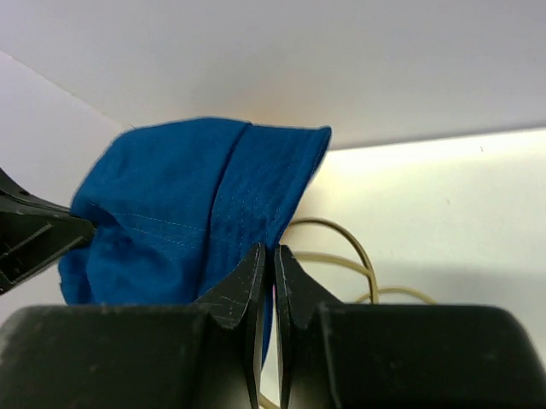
Prompt: What distance is the spot at pixel (333,139) from the camera at? Tell me briefly.
Response: Looks like 0.554 m.

Prompt: depth of the spot at pixel (190,186)
Tell me briefly.
Response: Somewhere near 0.180 m.

Prompt: How far does the camera sit from the spot at pixel (324,273)? Tell me briefly.
Response: Somewhere near 0.448 m.

Prompt: Which is the more distant of the spot at pixel (543,319) and the spot at pixel (297,307)? Answer in a sentence.
Response: The spot at pixel (543,319), it's more distant.

